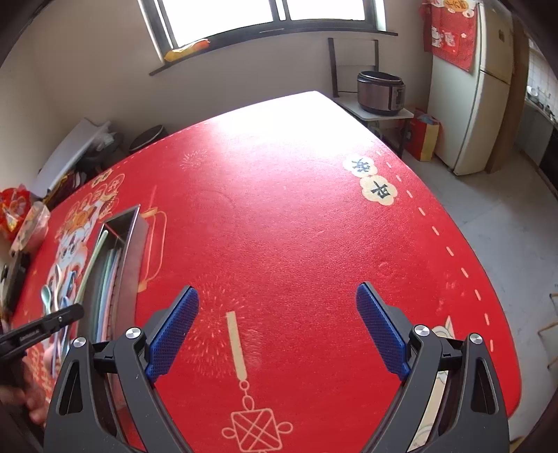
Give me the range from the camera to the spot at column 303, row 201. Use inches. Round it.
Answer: ~11 in.
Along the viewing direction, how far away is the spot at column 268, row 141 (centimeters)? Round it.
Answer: ~38 cm.
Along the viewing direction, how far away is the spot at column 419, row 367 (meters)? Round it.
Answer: ~0.05 m.
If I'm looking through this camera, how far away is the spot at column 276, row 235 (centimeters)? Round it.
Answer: ~25 cm.
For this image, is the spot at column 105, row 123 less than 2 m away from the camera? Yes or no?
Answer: Yes.
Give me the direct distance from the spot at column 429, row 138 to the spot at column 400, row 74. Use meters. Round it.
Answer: ~0.52 m.
